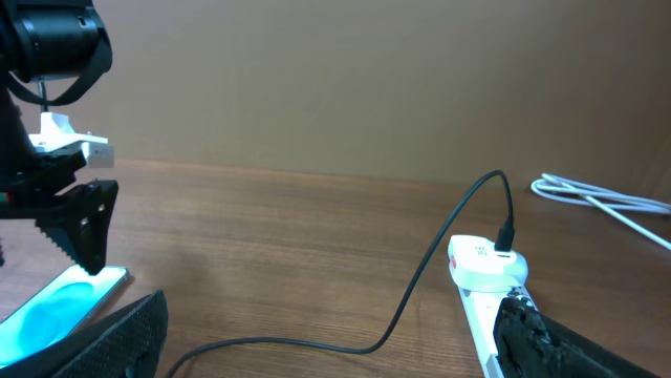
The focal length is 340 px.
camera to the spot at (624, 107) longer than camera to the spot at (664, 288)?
Yes
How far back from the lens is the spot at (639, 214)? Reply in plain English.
Its depth is about 54.7cm.
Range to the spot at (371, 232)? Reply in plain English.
Estimated at 46.7cm.
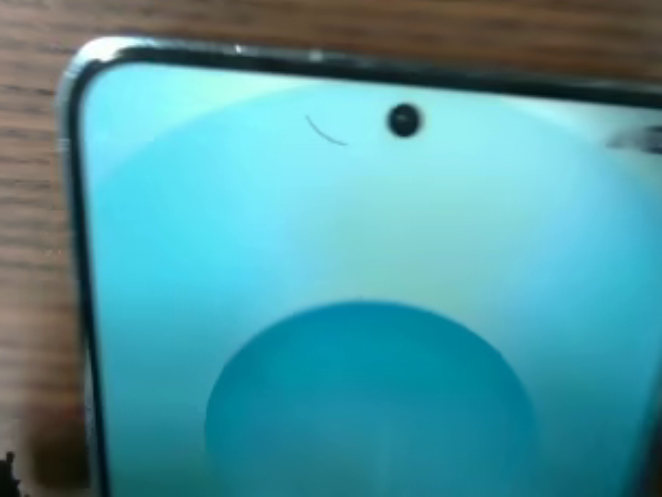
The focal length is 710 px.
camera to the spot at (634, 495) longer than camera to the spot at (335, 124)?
Yes
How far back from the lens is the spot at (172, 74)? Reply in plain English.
Its depth is about 7.5cm.
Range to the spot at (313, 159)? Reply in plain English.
Estimated at 7.7cm.
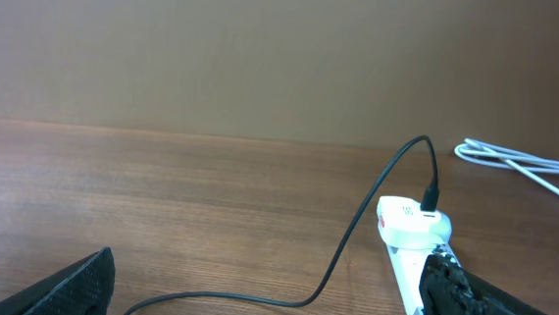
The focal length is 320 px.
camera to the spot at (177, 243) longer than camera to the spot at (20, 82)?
No
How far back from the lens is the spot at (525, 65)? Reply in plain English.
Its depth is about 55.2cm.
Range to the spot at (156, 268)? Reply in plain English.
Estimated at 32.5cm.
